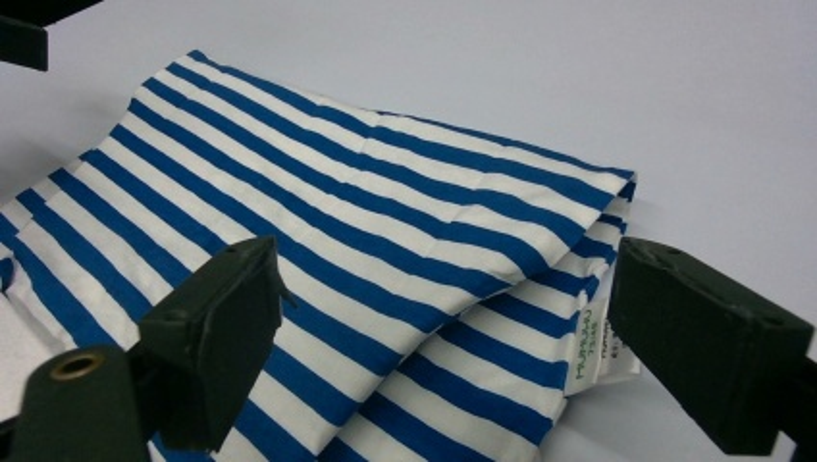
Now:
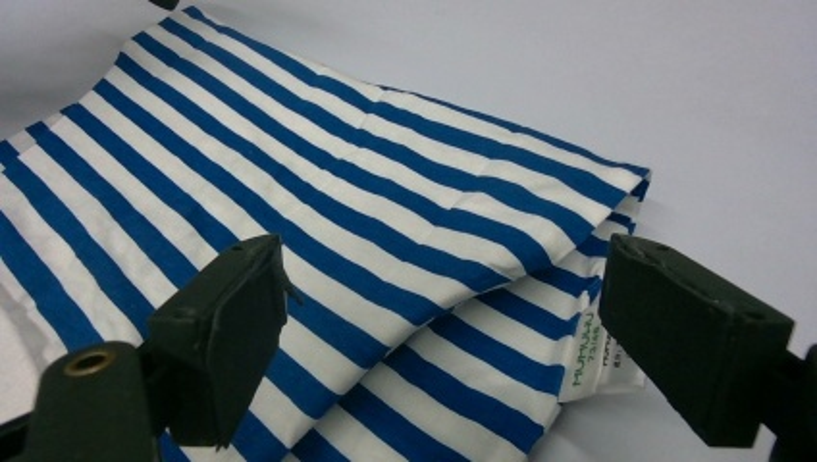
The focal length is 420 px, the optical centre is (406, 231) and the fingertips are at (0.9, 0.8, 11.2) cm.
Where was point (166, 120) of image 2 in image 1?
[179, 158]
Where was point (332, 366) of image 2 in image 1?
[350, 376]
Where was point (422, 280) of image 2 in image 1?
[429, 290]
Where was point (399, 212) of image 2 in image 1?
[403, 229]
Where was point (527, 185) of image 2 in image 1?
[519, 195]
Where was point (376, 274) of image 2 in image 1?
[386, 288]
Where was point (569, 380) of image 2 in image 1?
[572, 374]
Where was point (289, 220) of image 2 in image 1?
[301, 243]
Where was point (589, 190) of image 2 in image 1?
[578, 195]
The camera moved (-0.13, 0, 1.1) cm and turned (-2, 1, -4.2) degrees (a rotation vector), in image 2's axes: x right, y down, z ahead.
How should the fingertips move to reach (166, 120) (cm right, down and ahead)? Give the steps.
Match in image 1: (179, 158)
Lens distortion: small
Without the rotation = (179, 158) rotated by (2, -1, 4.2) degrees = (174, 125)
Shift in x = 174 − 166 = 8 px, too small to triangulate
Depth ≈ 21.8 cm
Right of the camera = (x − centre x) × depth / focal length = (166 − 406) × 21.8 / 420 = -12.5 cm
Down from the camera = (y − centre y) × depth / focal length = (120 − 231) × 21.8 / 420 = -5.8 cm
Offset = (right, down, depth) − fingertips = (-12.5, -5.8, 21.8) − (0.9, 0.8, 11.2) = (-13.4, -6.6, 10.6) cm
Between the fingers? no
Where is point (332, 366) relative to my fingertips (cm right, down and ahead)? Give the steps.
Match in image 1: (350, 376)
Lens distortion: small
Without the rotation = (350, 376) rotated by (2, -1, 4.2) degrees = (333, 355)
Shift in y = 355 − 366 = -11 px
Pixels from centre = 355 − 231 = 124 px
Depth = (focal length × move down − pixels from centre × move ahead) / shift = (420 × 0 − 124 × 1.1) / (-11) = (0 − 136.4) / (-11) = -136.4 / (-11) = 12.4 cm
Right of the camera = (x − centre x) × depth / focal length = (332 − 406) × 12.4 / 420 = -2.2 cm
Down from the camera = (y − centre y) × depth / focal length = (366 − 231) × 12.4 / 420 = 4.0 cm
Offset = (right, down, depth) − fingertips = (-2.2, 4.0, 12.4) − (0.9, 0.8, 11.2) = (-3.1, 3.2, 1.2) cm
Between the fingers? no
